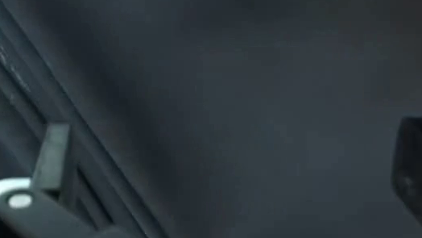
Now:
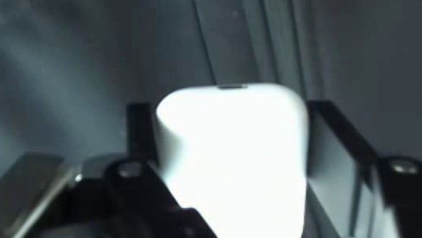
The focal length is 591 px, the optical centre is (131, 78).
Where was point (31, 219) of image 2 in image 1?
on the gripper
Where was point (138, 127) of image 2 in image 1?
on the gripper
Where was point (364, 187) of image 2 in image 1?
on the gripper
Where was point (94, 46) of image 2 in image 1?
out of view
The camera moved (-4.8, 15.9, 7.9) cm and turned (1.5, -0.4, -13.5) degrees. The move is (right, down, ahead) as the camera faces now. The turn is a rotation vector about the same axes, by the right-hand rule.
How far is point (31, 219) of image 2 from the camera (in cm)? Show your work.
In image 1: it moves with the camera, so can't triangulate
Depth by eye ≈ 10.6 cm
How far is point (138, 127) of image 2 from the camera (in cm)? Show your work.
In image 1: it moves with the camera, so can't triangulate
Depth by eye ≈ 14.7 cm
